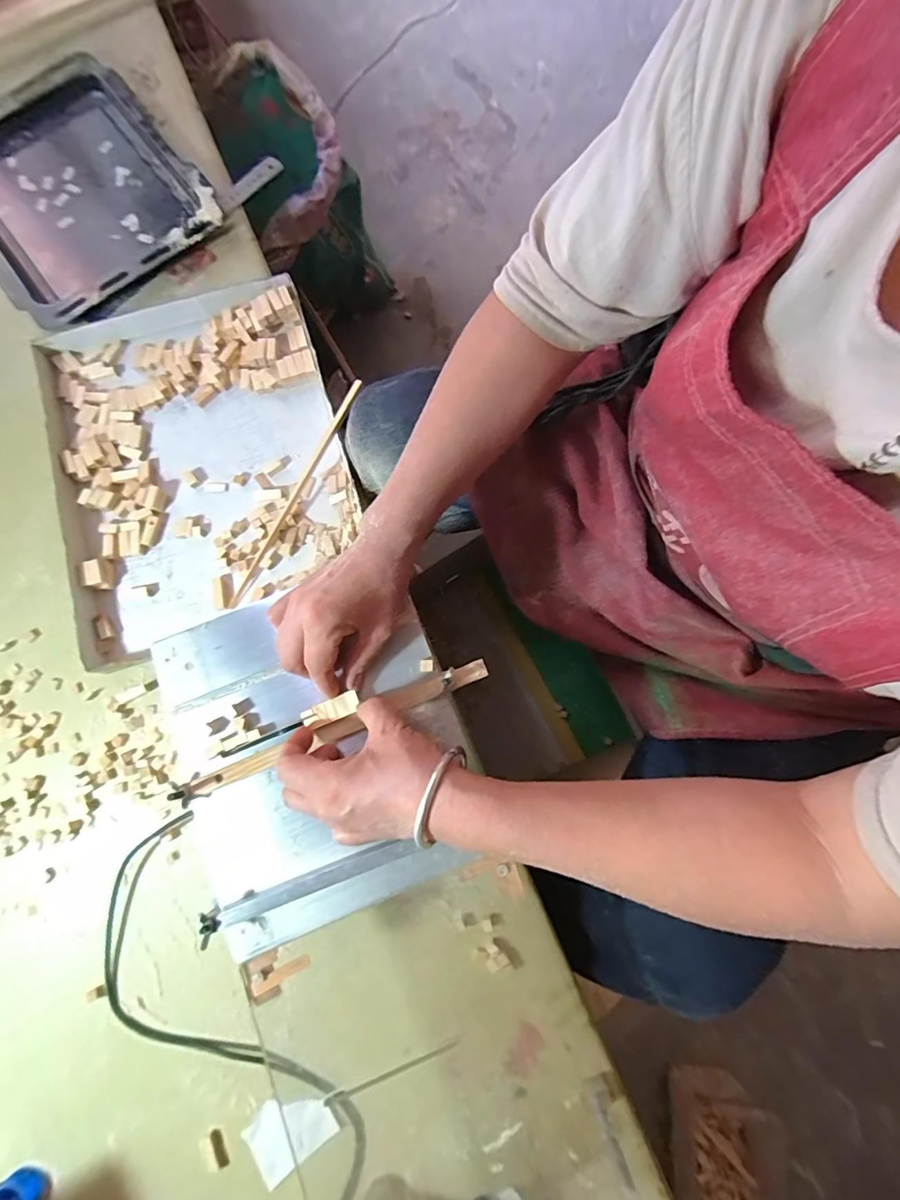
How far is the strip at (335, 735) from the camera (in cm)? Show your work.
Edges: (183, 786), (480, 659)
Physical size ≈ 26.5 cm
Size in the image = √((480 - 183)² + (786 - 659)²) = 323 px
Focal length ≈ 470 px
Distance from the camera = focal length · physical size / size in the image = 470 · 26.5 / 323 = 38.6 cm
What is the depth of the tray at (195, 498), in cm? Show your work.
Edges: (138, 310), (218, 616)
Physical size ≈ 35.6 cm
Size in the image = √((218 - 138)² + (616 - 310)²) = 316 px
Distance from the camera = focal length · physical size / size in the image = 470 · 35.6 / 316 = 52.9 cm
